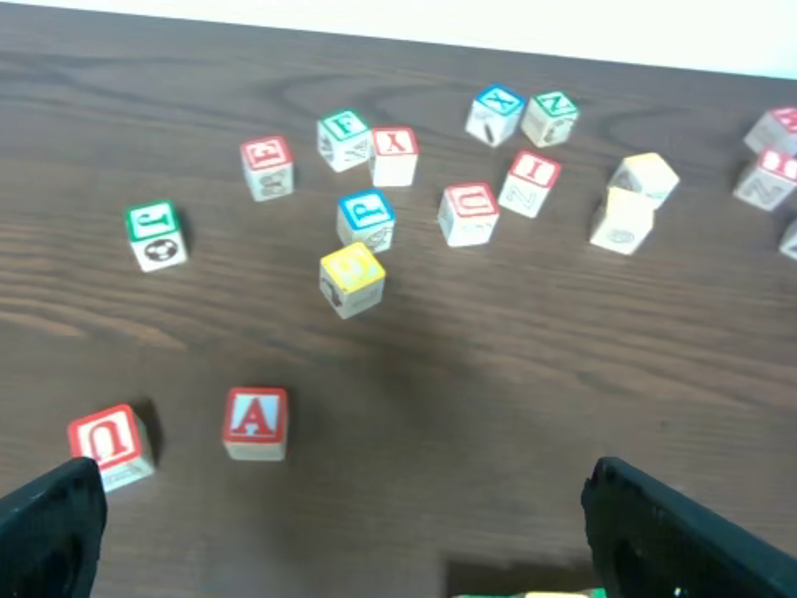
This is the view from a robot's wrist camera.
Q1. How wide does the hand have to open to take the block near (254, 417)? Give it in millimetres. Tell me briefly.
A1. Just about 31 mm.

